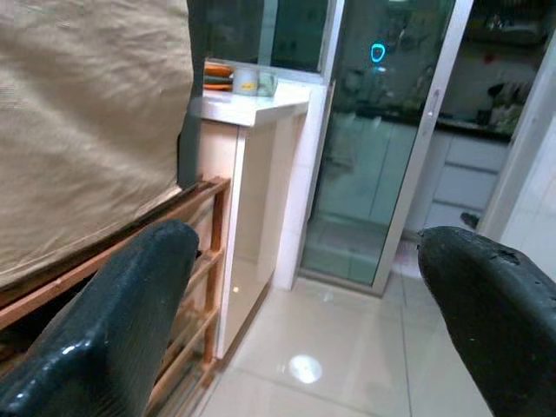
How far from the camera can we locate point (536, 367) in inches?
2.48

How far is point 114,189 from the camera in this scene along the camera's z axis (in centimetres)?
46.0

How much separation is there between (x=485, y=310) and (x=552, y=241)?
134.2cm

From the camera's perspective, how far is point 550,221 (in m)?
1.106

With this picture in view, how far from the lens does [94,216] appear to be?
1.436ft

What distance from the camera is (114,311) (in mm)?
61

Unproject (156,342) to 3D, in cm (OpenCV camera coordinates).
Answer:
(-2.6, 3.1, 7.8)

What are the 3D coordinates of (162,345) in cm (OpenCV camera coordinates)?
(-2.7, 3.3, 8.2)

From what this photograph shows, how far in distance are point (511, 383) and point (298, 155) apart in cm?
121.7

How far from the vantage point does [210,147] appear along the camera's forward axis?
81.7cm

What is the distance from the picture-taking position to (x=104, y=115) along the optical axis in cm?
42.0

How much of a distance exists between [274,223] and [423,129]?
2.063 feet

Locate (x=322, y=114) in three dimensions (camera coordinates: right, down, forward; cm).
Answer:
(16.1, -30.6, 122.0)

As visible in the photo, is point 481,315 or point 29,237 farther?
point 29,237

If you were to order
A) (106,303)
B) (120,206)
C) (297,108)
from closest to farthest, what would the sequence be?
1. (106,303)
2. (120,206)
3. (297,108)

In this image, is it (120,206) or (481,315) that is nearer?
(481,315)

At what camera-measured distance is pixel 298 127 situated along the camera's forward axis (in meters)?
1.213

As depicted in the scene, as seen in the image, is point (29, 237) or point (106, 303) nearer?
point (106, 303)

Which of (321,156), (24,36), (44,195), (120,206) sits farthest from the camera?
(321,156)

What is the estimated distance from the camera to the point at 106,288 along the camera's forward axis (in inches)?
2.57

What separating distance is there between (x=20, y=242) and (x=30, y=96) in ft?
0.475

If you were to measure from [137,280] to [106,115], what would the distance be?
41.3 centimetres

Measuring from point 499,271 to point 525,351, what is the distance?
0.015 m
